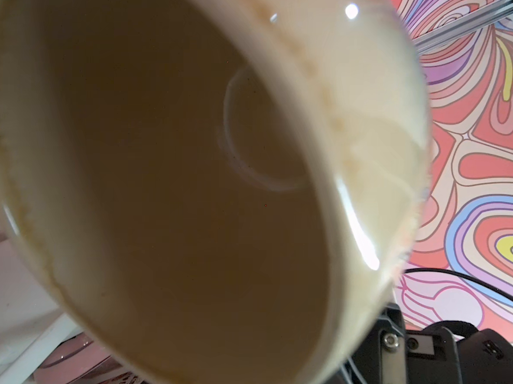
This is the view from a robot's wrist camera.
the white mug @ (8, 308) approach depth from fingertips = 74 millimetres
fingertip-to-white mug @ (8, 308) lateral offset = 155 millimetres to the left
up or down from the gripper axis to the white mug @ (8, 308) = down
